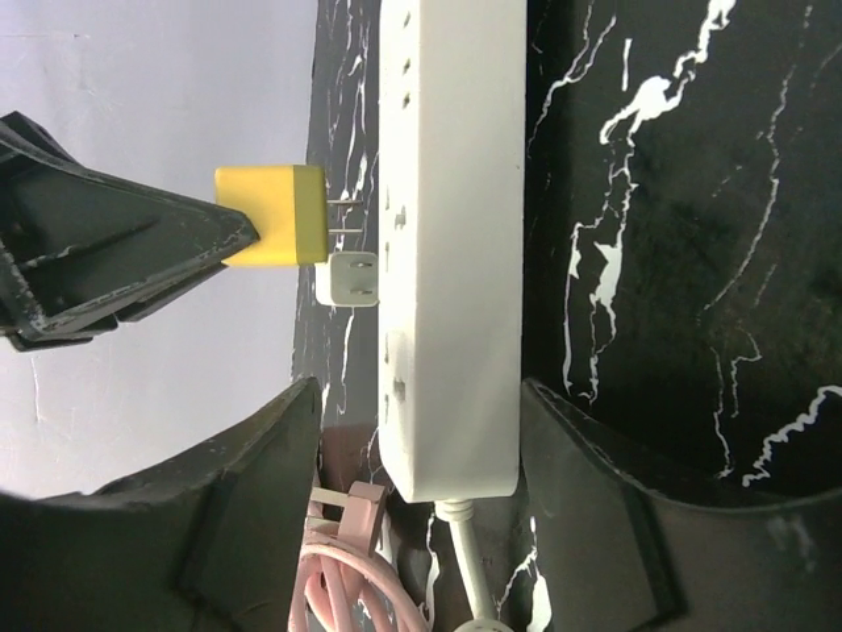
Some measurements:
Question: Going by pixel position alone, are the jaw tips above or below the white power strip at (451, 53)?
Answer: below

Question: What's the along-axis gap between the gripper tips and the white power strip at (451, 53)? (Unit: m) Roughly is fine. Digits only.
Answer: 0.05

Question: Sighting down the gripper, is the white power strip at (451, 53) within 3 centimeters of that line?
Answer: no

